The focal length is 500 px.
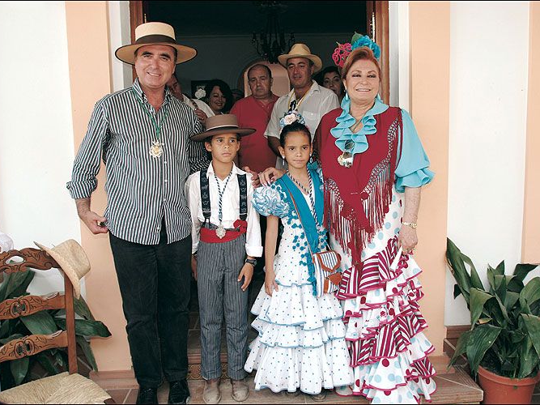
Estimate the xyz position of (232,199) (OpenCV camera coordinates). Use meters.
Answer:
(-0.20, -0.02, 2.69)

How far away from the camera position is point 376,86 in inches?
99.4

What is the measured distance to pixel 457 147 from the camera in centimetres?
299

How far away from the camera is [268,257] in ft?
8.79

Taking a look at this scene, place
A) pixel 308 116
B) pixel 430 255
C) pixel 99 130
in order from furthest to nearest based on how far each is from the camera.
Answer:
pixel 308 116
pixel 430 255
pixel 99 130

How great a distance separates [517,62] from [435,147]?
705 millimetres

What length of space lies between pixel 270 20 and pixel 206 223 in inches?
184

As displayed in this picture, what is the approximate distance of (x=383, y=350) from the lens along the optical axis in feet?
8.27

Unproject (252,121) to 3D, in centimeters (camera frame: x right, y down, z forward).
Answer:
(-14, -62, 387)

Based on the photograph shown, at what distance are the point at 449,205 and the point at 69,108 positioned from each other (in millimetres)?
2309

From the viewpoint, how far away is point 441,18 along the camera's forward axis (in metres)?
2.81

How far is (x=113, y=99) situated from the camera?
2488mm

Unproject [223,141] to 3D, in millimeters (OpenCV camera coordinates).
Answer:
(-245, -325, 2658)

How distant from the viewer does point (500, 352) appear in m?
2.77

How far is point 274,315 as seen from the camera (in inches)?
103

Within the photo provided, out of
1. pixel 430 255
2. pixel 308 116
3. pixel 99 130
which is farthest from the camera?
pixel 308 116

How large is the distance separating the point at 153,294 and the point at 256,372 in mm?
791

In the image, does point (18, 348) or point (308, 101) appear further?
point (308, 101)

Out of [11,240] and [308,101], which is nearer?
[11,240]

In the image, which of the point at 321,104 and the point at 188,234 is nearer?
the point at 188,234

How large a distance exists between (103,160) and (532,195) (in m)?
2.50

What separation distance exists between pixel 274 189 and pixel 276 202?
0.24 feet

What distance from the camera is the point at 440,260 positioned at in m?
2.96
